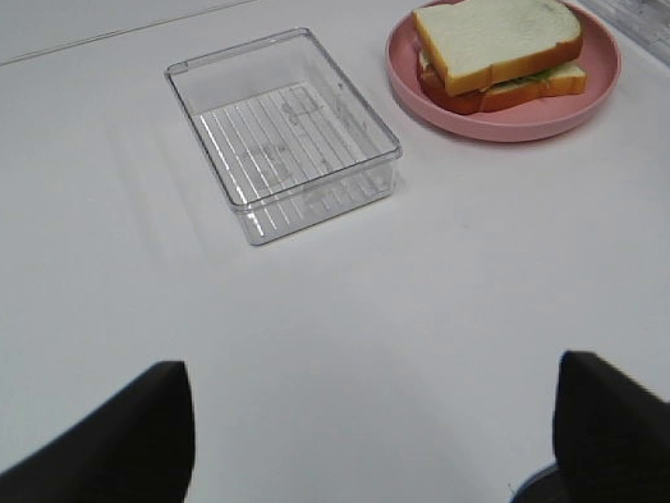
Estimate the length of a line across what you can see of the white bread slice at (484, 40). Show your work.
Actual size ≈ 13.7 cm
Edge pixels: (430, 53), (578, 20)
Size in the image = sqrt((578 - 430)^2 + (53 - 20)^2) = 152 px
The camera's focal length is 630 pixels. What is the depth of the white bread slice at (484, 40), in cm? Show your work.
Depth = focal length * actual size / size in the image = 630 * 13.7 / 152 = 56.8 cm
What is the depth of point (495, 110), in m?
0.557
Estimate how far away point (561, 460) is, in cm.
11.7
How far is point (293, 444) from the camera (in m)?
0.370
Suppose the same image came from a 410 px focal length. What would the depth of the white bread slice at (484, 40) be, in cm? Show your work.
Depth = focal length * actual size / size in the image = 410 * 13.7 / 152 = 37.0 cm
